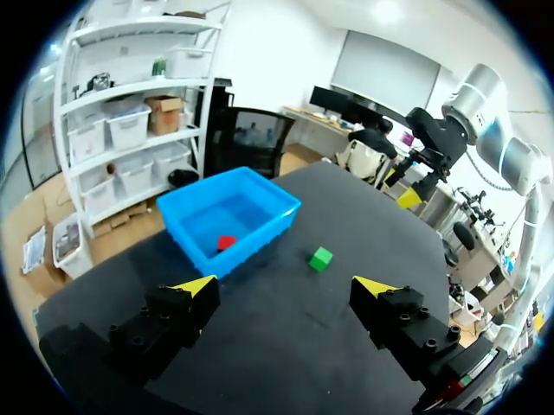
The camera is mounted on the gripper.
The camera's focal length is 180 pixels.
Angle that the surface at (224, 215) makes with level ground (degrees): 1
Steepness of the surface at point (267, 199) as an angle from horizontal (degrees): 89
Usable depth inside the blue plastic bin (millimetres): 69
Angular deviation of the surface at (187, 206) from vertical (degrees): 4
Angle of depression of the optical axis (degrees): 37
